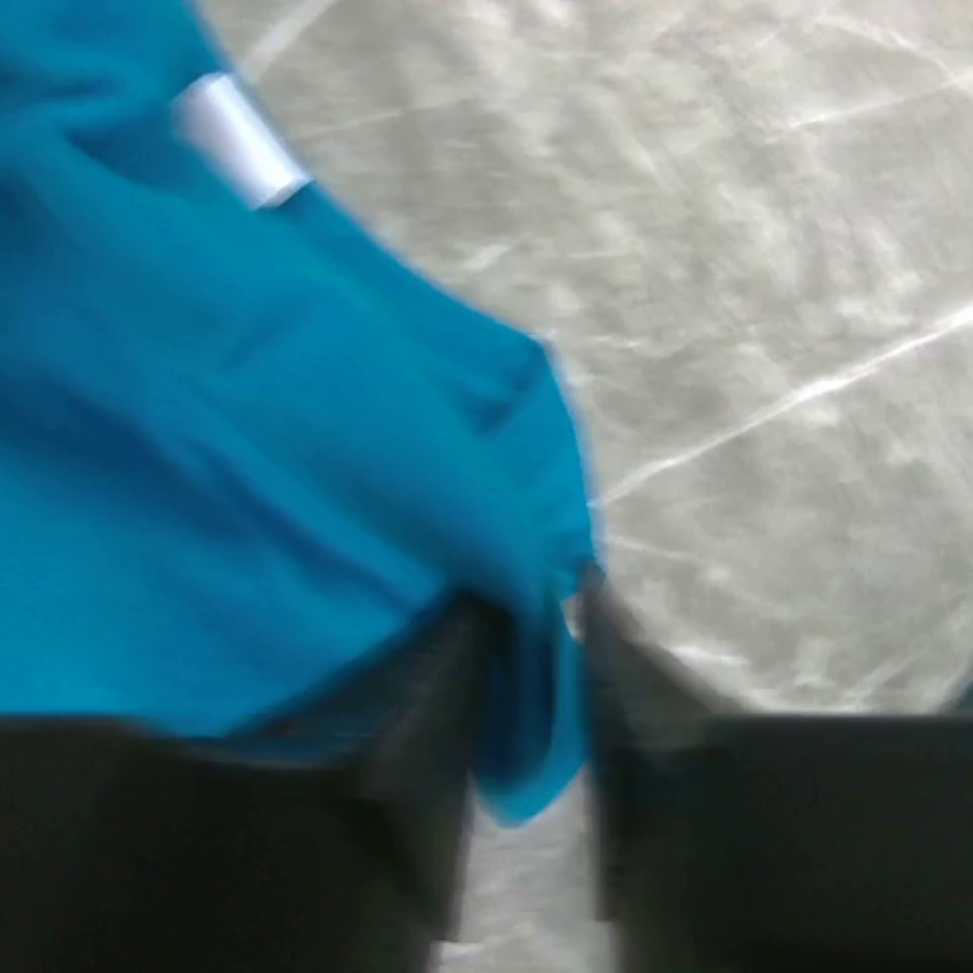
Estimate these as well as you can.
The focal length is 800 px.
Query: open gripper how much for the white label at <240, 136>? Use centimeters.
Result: My estimate is 1.4 centimeters.
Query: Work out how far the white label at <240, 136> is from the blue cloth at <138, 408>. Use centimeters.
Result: Just about 6.0 centimeters.
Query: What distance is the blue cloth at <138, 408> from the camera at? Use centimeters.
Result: About 16.4 centimeters from the camera.
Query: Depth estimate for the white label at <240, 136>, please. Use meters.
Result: Close to 0.164 meters.
